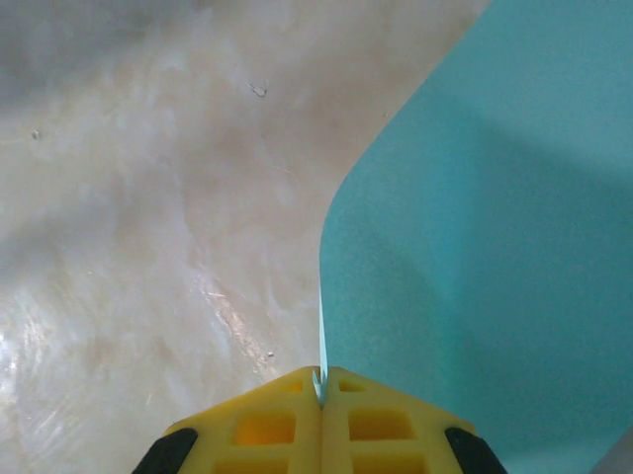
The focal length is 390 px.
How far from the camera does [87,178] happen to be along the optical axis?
158 millimetres

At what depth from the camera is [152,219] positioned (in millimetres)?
147

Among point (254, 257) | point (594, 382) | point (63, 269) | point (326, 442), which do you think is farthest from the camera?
point (63, 269)

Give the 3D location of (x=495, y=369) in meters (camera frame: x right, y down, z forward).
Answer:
(0.049, 0.035, 0.106)

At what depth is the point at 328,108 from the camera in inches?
5.26

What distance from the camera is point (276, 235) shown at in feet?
0.434

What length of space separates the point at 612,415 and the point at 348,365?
0.069 meters

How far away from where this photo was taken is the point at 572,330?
0.102 meters

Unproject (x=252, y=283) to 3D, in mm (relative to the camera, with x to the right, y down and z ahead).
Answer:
(-22, 14, 132)

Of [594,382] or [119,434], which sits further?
[119,434]

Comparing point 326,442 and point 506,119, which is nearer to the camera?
point 326,442

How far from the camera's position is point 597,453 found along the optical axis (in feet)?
0.323

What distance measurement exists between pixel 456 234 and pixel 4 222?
0.185 meters

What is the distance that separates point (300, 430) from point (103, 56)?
6.88 inches

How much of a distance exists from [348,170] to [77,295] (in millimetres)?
116

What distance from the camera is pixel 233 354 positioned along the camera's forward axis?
0.130 metres

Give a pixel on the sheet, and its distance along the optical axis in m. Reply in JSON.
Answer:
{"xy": [475, 247], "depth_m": 0.112}

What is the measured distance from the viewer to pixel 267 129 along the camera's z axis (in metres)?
0.139
